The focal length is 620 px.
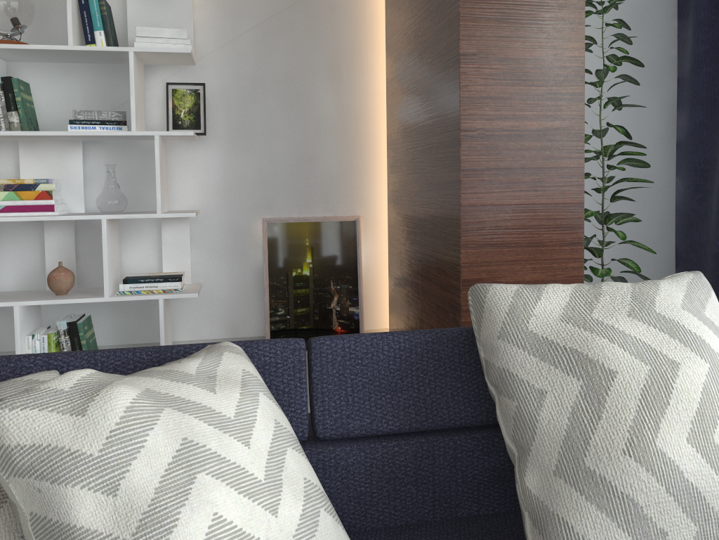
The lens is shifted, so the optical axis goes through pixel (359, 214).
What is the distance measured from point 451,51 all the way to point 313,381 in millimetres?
1434

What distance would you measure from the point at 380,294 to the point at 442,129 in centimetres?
125

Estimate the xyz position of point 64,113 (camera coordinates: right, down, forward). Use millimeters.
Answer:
(-1385, -473, 2909)

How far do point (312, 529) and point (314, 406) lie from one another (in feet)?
0.78

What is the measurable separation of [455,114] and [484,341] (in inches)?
49.0

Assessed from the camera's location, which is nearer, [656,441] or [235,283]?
[656,441]

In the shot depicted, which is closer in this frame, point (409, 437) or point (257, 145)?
point (409, 437)

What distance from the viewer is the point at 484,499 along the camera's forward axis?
1.06 m

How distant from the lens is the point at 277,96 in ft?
10.1

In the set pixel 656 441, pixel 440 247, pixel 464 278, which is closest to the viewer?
pixel 656 441

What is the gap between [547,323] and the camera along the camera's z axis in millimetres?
979

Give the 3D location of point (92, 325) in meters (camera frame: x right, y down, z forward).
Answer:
(-1.26, 0.52, 2.92)

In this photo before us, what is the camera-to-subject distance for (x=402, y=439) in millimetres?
1034

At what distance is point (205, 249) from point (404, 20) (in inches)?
56.8

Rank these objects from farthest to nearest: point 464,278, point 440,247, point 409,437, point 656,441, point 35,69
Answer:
1. point 35,69
2. point 440,247
3. point 464,278
4. point 409,437
5. point 656,441

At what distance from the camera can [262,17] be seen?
10.0 ft

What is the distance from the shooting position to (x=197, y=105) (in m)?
3.00

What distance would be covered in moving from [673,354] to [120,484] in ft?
2.56

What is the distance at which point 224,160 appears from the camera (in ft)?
10.0

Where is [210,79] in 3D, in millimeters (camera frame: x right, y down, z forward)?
(-728, -657, 3027)

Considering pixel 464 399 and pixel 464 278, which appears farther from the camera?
pixel 464 278

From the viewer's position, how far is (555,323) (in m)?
0.98

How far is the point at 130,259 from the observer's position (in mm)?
2996
